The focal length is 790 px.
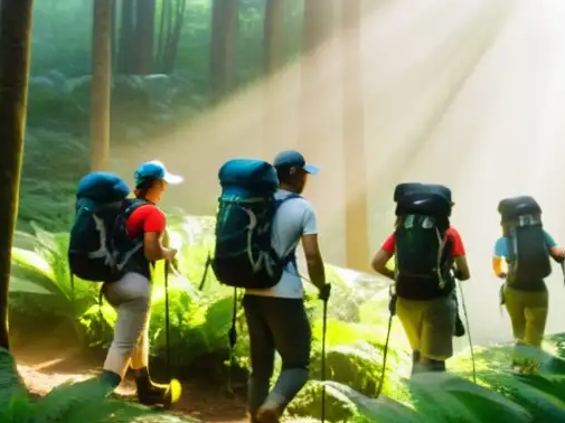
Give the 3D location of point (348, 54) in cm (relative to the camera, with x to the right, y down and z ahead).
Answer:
(114, -270, 1375)

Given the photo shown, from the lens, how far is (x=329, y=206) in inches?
948

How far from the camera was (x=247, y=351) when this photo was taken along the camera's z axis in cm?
849

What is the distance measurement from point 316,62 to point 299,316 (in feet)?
30.0

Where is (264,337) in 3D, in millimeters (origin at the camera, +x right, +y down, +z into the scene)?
(-135, 957, 5947)

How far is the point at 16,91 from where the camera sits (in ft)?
22.7

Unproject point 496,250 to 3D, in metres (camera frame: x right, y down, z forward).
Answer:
(2.28, 0.41, 8.37)

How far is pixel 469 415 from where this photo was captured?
11.2 ft

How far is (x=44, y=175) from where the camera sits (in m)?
19.8

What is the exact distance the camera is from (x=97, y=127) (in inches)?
572

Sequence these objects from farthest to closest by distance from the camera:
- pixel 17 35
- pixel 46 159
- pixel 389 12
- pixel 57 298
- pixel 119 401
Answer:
pixel 389 12 → pixel 46 159 → pixel 57 298 → pixel 17 35 → pixel 119 401

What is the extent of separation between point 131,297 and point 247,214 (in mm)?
1533

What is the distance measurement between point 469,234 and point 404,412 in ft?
109

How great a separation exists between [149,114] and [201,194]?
3508mm

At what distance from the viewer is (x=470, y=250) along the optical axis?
36.1 meters

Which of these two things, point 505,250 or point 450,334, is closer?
point 450,334

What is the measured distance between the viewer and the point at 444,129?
33711 mm

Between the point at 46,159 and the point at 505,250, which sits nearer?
the point at 505,250

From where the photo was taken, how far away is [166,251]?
21.4 feet

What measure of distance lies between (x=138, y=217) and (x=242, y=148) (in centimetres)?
1909

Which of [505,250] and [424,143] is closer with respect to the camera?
[505,250]

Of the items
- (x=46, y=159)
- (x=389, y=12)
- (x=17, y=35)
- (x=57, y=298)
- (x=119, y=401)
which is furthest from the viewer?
(x=389, y=12)

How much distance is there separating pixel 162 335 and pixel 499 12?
94.6 feet
